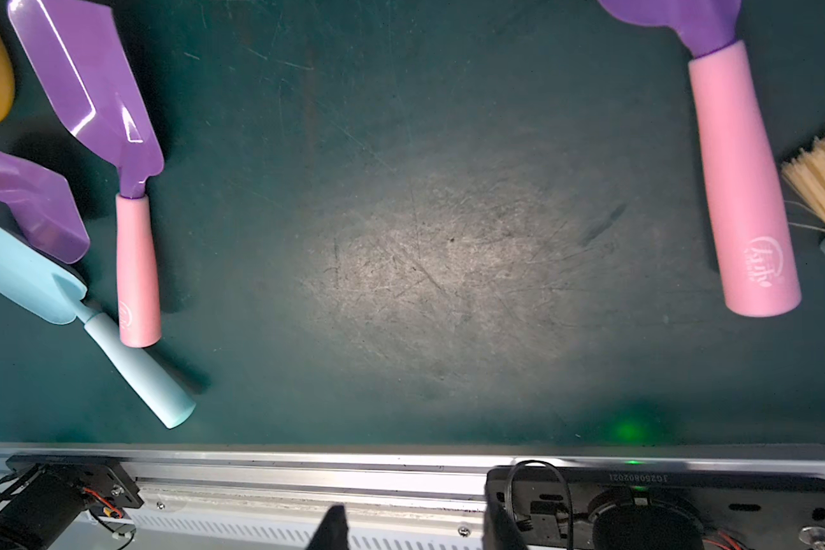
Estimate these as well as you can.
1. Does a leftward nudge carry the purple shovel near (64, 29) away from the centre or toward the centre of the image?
away from the centre
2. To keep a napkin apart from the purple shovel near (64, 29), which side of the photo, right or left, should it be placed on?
right
